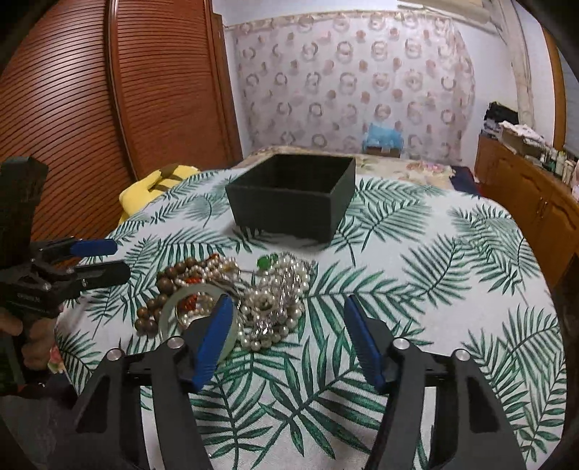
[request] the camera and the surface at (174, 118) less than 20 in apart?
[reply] No
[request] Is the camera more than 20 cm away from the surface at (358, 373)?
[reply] No
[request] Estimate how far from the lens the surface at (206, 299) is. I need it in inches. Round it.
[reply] 7 in
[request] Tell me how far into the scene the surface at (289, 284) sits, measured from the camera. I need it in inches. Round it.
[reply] 7 in
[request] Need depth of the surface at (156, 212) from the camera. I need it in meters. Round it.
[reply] 0.36 m
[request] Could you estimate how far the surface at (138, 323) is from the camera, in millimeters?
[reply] 161 mm
